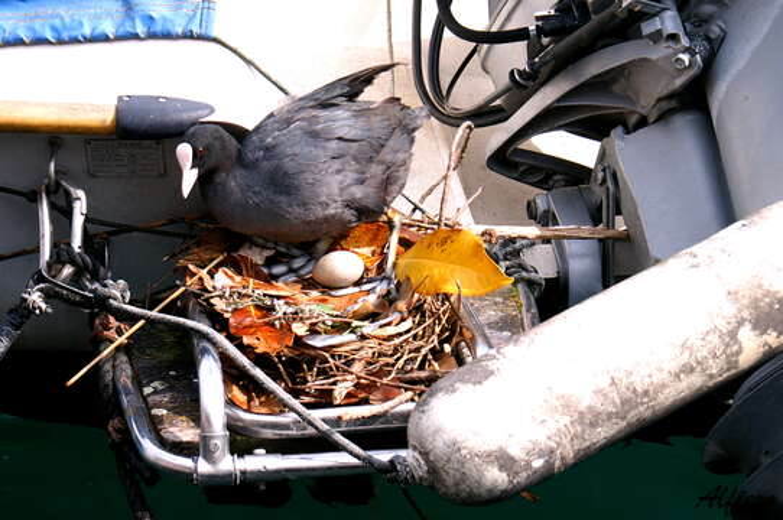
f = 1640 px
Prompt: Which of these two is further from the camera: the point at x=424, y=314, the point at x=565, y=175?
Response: The point at x=565, y=175 sits farther back.

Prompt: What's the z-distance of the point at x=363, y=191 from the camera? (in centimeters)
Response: The point at x=363, y=191 sits about 171 centimeters away.

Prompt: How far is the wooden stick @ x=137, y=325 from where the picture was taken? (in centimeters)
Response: Looks like 160 centimeters.

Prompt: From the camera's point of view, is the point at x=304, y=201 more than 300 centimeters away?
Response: No.

